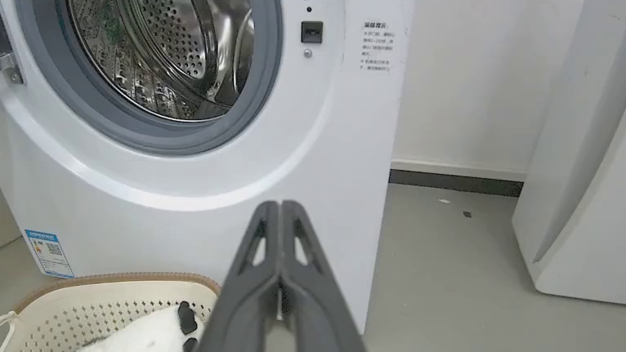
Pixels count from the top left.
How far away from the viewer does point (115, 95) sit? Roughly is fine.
It's 585 mm away.
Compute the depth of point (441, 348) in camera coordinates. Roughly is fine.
The depth is 661 mm.
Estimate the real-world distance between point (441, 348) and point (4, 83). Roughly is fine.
It comes to 765 mm.
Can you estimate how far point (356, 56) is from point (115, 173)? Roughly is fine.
The distance is about 387 mm.
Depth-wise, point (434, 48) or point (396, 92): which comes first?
Point (396, 92).
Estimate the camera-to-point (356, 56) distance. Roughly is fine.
413 mm.
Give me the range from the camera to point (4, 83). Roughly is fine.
The depth is 515 mm.
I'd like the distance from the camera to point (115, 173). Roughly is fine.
Somewhere near 571 mm.
